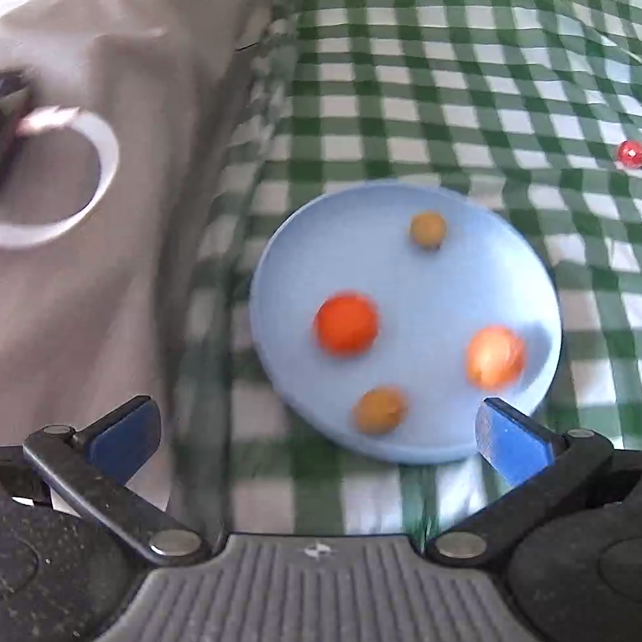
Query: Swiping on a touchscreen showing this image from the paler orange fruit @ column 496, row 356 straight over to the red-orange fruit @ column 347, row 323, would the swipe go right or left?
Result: left
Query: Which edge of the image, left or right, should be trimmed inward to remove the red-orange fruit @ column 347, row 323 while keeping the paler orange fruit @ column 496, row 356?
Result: left
